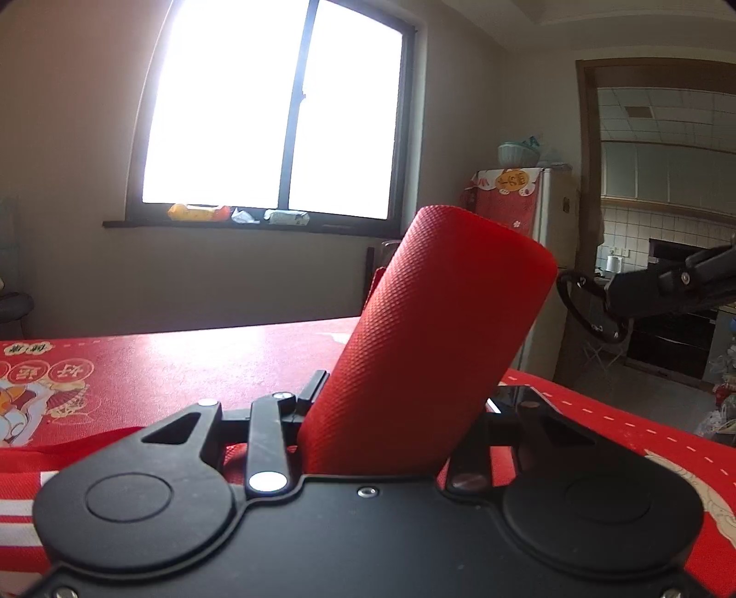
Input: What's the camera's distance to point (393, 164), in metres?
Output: 1.887 metres
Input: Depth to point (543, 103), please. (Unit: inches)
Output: 81.3 inches
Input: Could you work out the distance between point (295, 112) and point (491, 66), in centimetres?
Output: 178.3 centimetres
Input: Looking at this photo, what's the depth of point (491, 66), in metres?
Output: 2.174 metres
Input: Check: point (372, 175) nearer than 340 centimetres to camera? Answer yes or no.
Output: Yes
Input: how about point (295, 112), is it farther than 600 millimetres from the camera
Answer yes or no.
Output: Yes
